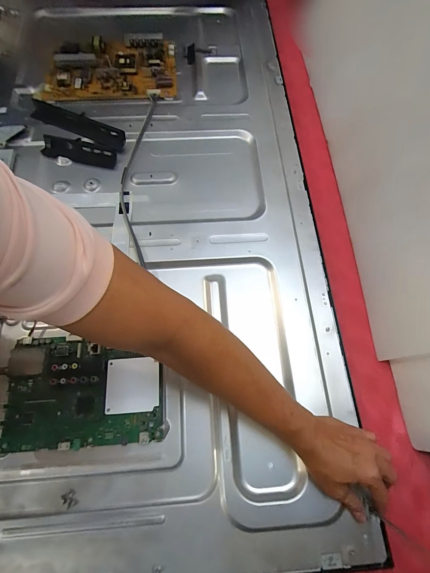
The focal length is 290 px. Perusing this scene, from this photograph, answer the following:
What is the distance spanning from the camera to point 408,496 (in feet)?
1.320

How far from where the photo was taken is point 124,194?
55.0cm

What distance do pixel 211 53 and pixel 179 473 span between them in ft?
2.766

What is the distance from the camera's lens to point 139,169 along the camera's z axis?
22.17 inches

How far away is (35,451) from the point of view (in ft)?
1.297

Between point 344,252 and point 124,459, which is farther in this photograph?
point 344,252

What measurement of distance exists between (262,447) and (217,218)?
37.8cm

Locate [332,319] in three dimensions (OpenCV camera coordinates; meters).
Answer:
(0.192, 0.053, 0.479)

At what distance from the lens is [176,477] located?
1.279 ft

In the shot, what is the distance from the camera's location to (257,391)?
321mm

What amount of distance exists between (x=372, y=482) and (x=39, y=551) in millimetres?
409

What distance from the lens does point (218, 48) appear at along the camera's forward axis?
2.229 feet

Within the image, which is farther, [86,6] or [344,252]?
[86,6]

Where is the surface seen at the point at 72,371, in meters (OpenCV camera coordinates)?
(-0.205, 0.122, 0.421)

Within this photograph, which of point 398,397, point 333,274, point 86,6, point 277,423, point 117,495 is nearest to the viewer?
point 277,423

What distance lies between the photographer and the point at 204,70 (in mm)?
673

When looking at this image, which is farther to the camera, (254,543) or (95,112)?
(95,112)

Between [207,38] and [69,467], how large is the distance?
915 mm

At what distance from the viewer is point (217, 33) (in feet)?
2.294

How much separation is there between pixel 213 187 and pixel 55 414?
464 mm

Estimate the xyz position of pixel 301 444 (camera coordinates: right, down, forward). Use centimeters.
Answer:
(10.5, 19.2, 35.5)

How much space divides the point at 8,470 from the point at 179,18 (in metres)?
0.964

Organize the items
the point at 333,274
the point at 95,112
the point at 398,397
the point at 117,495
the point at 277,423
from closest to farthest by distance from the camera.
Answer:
the point at 277,423 < the point at 117,495 < the point at 398,397 < the point at 333,274 < the point at 95,112
